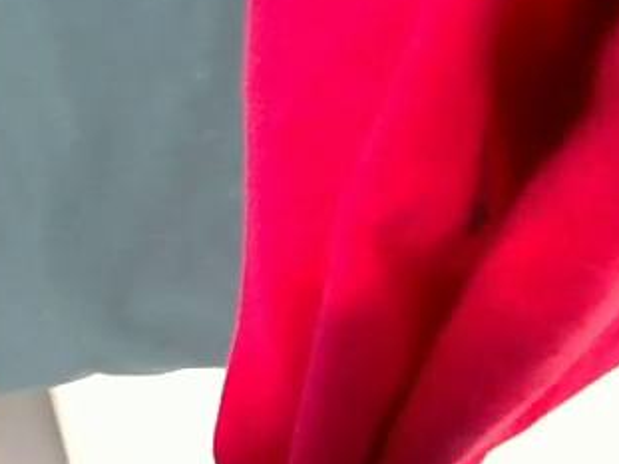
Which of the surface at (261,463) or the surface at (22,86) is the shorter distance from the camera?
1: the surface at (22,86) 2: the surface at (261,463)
2
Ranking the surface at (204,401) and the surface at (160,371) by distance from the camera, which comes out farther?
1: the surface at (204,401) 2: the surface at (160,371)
1
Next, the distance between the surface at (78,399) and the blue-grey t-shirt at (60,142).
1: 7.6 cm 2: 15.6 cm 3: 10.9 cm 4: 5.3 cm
2
